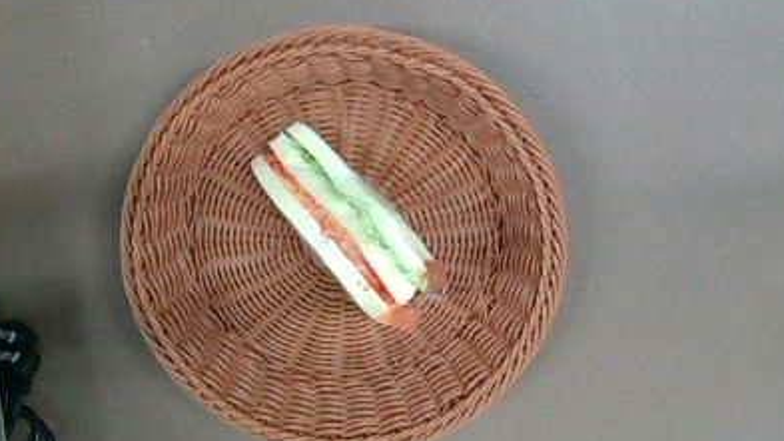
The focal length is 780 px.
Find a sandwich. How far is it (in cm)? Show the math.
Position in the image: (348, 224)
Edges: (317, 254), (384, 199)
Apparent span = √((384 − 317)² + (254 − 199)²) = 87 px
Real span ≈ 5.2 cm
Depth = focal length × real span ÷ apparent span = 780 × 5.2 ÷ 87 = 46.6 cm
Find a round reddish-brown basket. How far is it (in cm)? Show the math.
Position in the image: (246, 320)
Edges: (122, 240), (565, 240)
Apparent span = 565 − 122 = 443 px
Real span ≈ 29.0 cm
Depth = focal length × real span ÷ apparent span = 780 × 29.0 ÷ 443 = 51.1 cm
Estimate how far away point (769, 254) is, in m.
0.564
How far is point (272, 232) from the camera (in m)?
0.540
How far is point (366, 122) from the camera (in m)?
0.530
